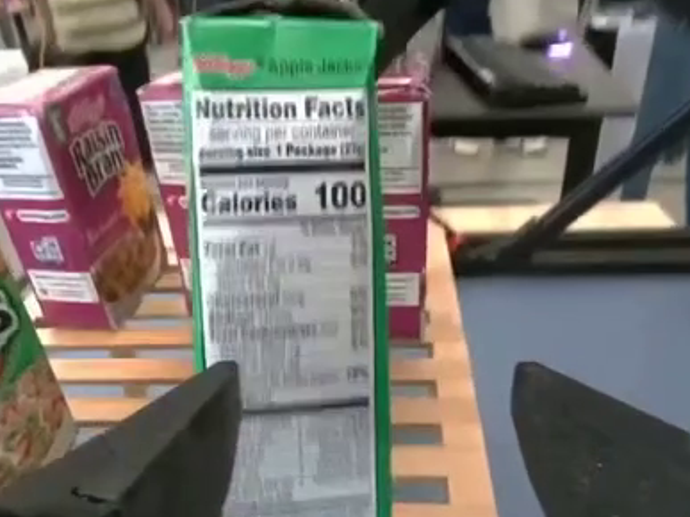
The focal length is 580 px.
- hand lined up w/ the green box seen at (279, 73) to within 2.8 centimetres?
(1) No
(2) Yes
- 1
- hand lined up w/ the pink box seen at (402, 90) to within 2.7 centimetres?
(1) Yes
(2) No
- 2
- Moving forward 19 centimetres along where it's aimed, does the hand stay short of the pink box seen at (402, 90)?
(1) No
(2) Yes
- 1
- How far forward along the gripper's axis does the green box seen at (279, 73) sit relative to the gripper's fingertips?
(1) 2.2 centimetres
(2) 4.6 centimetres
(3) 9.6 centimetres
(4) 1.1 centimetres
- 1
